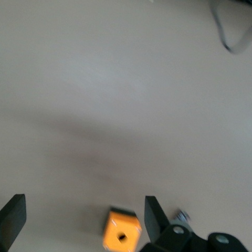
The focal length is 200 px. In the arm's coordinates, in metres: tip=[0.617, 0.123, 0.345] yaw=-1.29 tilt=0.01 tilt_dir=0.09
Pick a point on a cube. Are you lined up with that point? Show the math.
Cube: at (122, 236)
Where the gripper would land: (94, 136)
Error right in the picture: about 0.064 m
Error up in the picture: about -0.241 m
Picture right, in the arm's axes = (cos(yaw), sin(yaw)) = (cos(-1.29), sin(-1.29)) = (0.277, -0.961)
Picture up, in the arm's axes = (-sin(yaw), cos(yaw)) = (0.961, 0.277)
Move = error right * picture right + error up * picture up = 0.064 * (0.277, -0.961) + (-0.241) * (0.961, 0.277) = (-0.214, -0.128) m
New position = tip + move = (0.617, 0.123) + (-0.214, -0.128) = (0.403, -0.005) m
Length of the move = sqrt((-0.214)^2 + (-0.128)^2) = 0.249 m
Lined up (within 0.02 m)? 0.249 >= 0.02, so no
